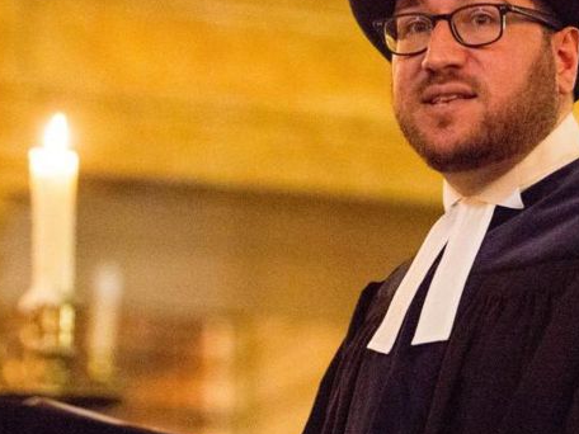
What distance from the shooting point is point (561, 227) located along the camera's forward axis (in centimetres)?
565

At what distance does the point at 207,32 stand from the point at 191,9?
0.39 feet

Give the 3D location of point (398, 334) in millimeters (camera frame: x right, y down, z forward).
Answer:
(142, 154, 5906)

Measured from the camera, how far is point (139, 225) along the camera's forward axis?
57.2ft

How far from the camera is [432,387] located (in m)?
5.62

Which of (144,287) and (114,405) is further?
(144,287)

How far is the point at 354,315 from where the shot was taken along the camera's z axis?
6608 mm

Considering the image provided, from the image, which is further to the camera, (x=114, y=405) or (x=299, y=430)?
(x=299, y=430)

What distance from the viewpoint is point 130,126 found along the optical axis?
50.5 ft

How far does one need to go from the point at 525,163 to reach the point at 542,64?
134 millimetres

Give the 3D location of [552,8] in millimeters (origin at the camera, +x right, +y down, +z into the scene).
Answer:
(355, -281, 6076)

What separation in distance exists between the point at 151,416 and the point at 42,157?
11.9 metres

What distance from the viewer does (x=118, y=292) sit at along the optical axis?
17.7 metres

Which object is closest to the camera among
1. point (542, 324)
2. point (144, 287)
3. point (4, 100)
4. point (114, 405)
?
point (542, 324)

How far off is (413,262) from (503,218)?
28cm

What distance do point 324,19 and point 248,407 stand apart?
407cm

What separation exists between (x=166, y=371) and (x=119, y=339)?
268mm

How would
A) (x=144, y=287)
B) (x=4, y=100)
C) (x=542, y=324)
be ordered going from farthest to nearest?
(x=144, y=287) → (x=4, y=100) → (x=542, y=324)

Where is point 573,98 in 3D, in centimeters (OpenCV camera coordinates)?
(39, -16, 625)

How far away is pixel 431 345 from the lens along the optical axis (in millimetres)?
5711

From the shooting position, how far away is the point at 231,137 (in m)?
15.7

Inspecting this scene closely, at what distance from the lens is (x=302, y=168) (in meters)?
15.9

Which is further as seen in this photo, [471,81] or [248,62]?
[248,62]
